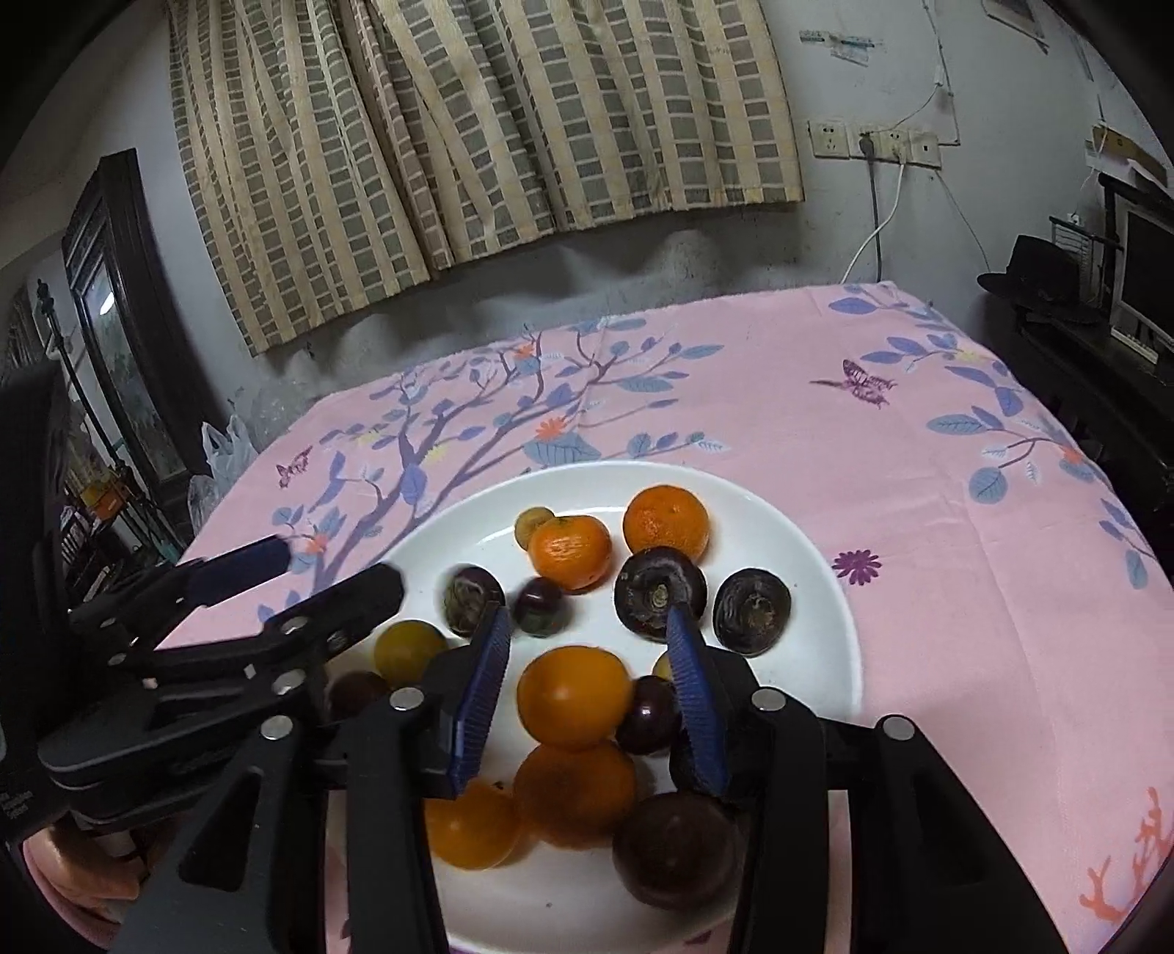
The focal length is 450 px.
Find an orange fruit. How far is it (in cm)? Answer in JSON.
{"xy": [662, 514], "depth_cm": 21.8}
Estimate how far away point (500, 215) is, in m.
0.73
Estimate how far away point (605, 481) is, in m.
0.27
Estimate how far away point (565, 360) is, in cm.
46.4
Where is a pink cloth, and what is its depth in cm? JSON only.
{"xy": [886, 428], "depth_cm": 27.0}
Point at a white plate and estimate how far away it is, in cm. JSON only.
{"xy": [577, 886], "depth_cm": 12.4}
